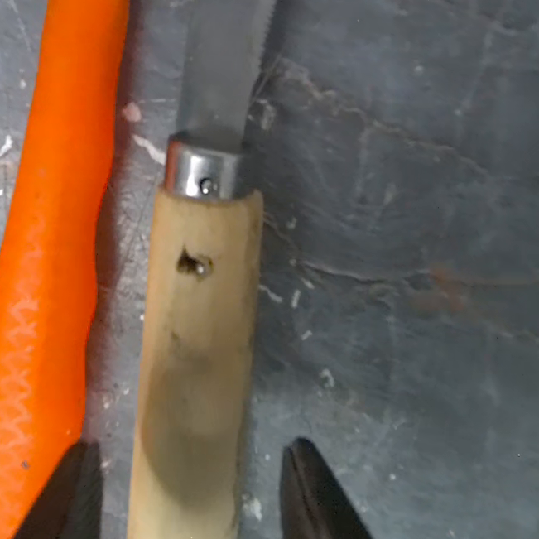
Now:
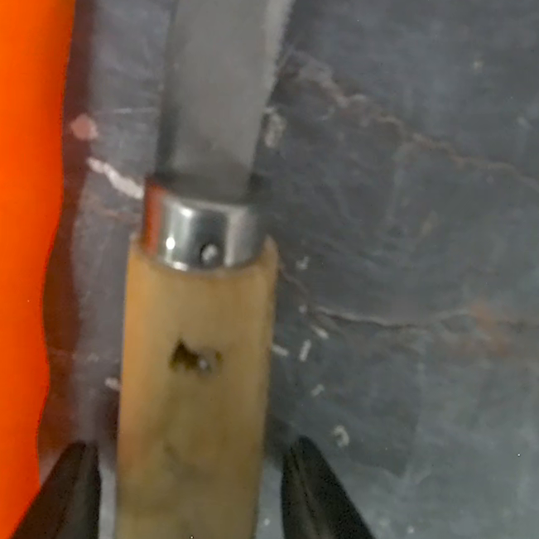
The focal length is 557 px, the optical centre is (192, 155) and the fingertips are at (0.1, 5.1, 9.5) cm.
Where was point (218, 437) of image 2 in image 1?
[210, 329]
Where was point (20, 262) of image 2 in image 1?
[81, 199]
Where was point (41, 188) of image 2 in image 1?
[98, 146]
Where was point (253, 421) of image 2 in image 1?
[240, 324]
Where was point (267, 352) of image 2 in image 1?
[252, 272]
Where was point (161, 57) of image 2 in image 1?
[184, 57]
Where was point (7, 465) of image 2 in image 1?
[61, 361]
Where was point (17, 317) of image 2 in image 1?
[77, 241]
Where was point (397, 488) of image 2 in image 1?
[377, 433]
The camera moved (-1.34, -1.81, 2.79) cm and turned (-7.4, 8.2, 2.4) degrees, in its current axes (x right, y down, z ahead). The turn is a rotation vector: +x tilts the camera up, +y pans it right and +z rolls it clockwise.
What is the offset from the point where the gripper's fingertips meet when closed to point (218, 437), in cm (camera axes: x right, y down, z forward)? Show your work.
Same point in image 1: (210, 329)
Lens distortion: small
Corrected for the turn = (210, 329) rotated by (7.4, -8.2, -2.4) degrees = (136, 254)
Disparity in y = 254 - 437 = -183 px
Pixels from centre = 254 - 155 = 99 px
Depth = (focal length * move down - pixels from centre * move ahead) / disparity = (557 * (-1.81) - 99 * 2.79) / (-183) = (-1008.17 - 276.21) / (-183) = -1284.38 / (-183) = 7.0 cm
Right of the camera ~ 0.3 cm
Down from the camera ~ 3.3 cm
From the fingertips = (right, down, depth) - fingertips = (0.3, 3.3, 7.0) - (0.1, 5.1, 9.5) = (0.2, -1.8, -2.5) cm
If I closed now, would that point be between the fingertips? no
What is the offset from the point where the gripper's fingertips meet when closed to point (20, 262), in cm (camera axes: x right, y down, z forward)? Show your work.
Same point in image 1: (81, 199)
Lens distortion: small
Corrected for the turn = (81, 199) rotated by (7.4, -8.2, -2.4) degrees = (-4, 134)
Disparity in y = 134 - 262 = -128 px
Pixels from centre = 134 - 155 = -21 px
Depth = (focal length * move down - pixels from centre * move ahead) / disparity = (557 * (-1.81) - (-21) * 2.79) / (-128) = (-1008.17 - (-58.59)) / (-128) = -949.58 / (-128) = 7.4 cm
Right of the camera = (x - centre x) * depth / focal length = (20 - 192) * 7.4 / 557 = -2.3 cm
Down from the camera = (y - centre y) * depth / focal length = (262 - 155) * 7.4 / 557 = 1.4 cm
From the fingertips = (right, down, depth) - fingertips = (-2.3, 1.4, 7.4) - (0.1, 5.1, 9.5) = (-2.4, -3.7, -2.1) cm
If I closed now, would that point be between the fingertips? no
